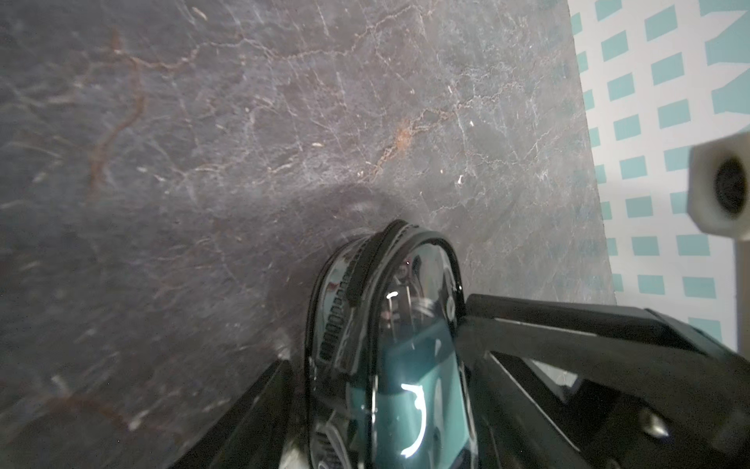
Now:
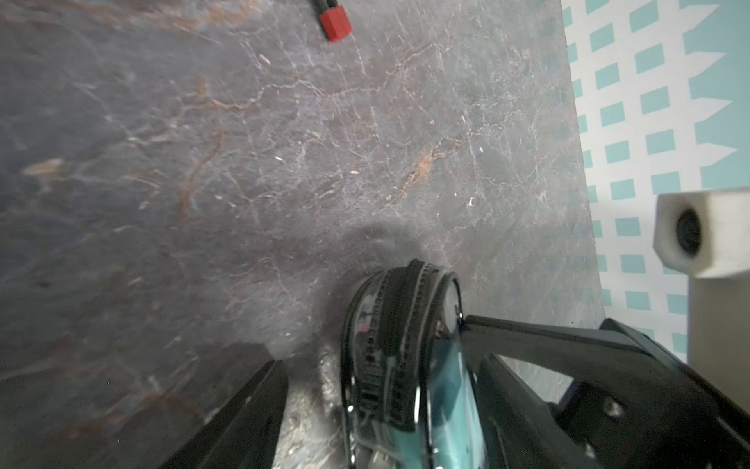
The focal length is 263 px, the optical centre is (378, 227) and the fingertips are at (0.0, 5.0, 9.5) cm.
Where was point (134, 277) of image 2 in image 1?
[28, 261]
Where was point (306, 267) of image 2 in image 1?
[258, 250]
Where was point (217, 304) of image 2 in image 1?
[142, 292]
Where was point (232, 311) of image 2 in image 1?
[162, 300]
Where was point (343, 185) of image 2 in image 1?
[303, 159]
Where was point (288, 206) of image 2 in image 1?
[233, 181]
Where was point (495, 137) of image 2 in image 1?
[487, 111]
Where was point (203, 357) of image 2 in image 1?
[126, 352]
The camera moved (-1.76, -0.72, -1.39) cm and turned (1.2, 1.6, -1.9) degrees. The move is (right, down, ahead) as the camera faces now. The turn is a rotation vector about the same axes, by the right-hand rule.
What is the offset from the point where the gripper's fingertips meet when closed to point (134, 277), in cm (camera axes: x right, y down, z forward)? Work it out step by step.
In image 1: (28, 261)
Lens distortion: small
Without the rotation = (28, 261) rotated by (-1.2, -1.6, 1.9) degrees = (5, 256)
Parallax in x = 5 - 134 = -129 px
Pixels from centre = 5 - 378 = -373 px
Depth = (focal length × move right - pixels from centre × move ahead) / parallax = (263 × (-1.76) - (-373) × (-1.39)) / (-129) = (-462.88 - 518.47) / (-129) = -981.35 / (-129) = 7.6 cm
Right of the camera ≈ -7.1 cm
Down from the camera ≈ 1.3 cm
Offset = (right, down, depth) - fingertips = (-7.1, 1.3, 7.6) - (0.0, 5.0, 9.5) = (-7.1, -3.7, -1.9) cm
Between the fingers? no
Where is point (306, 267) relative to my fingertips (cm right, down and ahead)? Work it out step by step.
In image 1: (258, 250)
Lens distortion: small
Without the rotation = (258, 250) rotated by (-1.2, -1.6, 1.9) degrees = (248, 252)
Parallax in x = 248 - 306 = -58 px
Pixels from centre = 248 - 378 = -130 px
Depth = (focal length × move right - pixels from centre × move ahead) / parallax = (263 × (-1.76) - (-130) × (-1.39)) / (-58) = (-462.88 - 180.7) / (-58) = -643.58 / (-58) = 11.1 cm
Right of the camera = (x - centre x) × depth / focal length = (306 - 378) × 11.1 / 263 = -3.0 cm
Down from the camera = (y - centre y) × depth / focal length = (267 - 227) × 11.1 / 263 = 1.7 cm
Offset = (right, down, depth) - fingertips = (-3.0, 1.7, 11.1) - (0.0, 5.0, 9.5) = (-3.0, -3.3, 1.6) cm
Between the fingers? no
